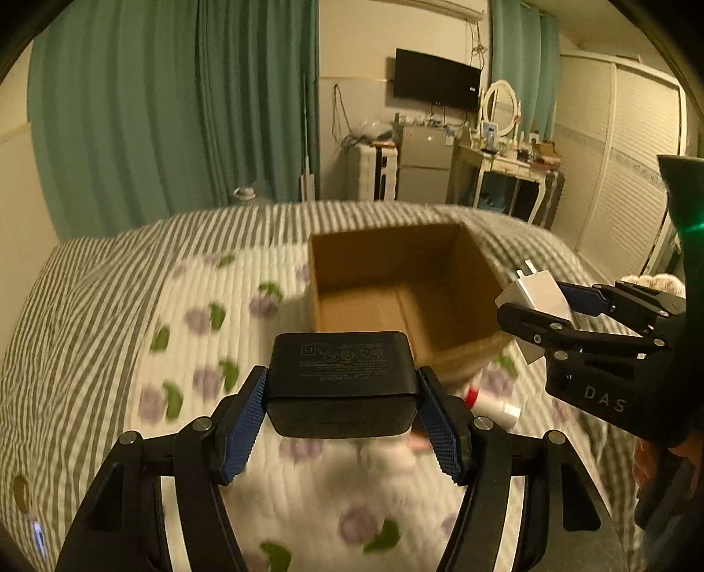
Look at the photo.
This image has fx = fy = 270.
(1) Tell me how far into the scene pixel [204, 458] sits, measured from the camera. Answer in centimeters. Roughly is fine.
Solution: 6 cm
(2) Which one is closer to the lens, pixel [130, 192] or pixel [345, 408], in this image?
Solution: pixel [345, 408]
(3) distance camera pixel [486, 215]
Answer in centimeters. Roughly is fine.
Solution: 58 cm
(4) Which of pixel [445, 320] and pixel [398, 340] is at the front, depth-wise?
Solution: pixel [398, 340]
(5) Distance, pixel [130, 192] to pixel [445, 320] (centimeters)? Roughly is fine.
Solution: 137 cm
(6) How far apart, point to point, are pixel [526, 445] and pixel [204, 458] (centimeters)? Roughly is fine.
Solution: 10 cm
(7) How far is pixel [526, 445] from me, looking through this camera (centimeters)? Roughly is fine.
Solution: 6 cm
